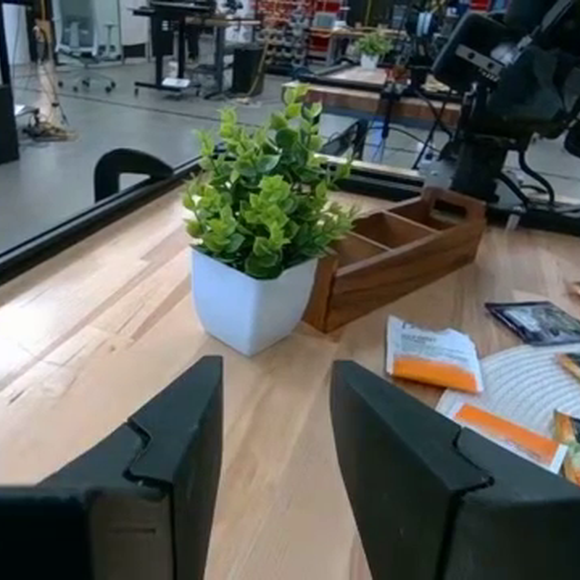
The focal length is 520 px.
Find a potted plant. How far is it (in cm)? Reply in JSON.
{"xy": [266, 223], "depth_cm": 31.3}
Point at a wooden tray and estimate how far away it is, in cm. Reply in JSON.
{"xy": [435, 242], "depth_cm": 47.8}
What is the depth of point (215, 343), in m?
0.387
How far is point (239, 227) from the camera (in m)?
0.328
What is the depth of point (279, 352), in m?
0.384
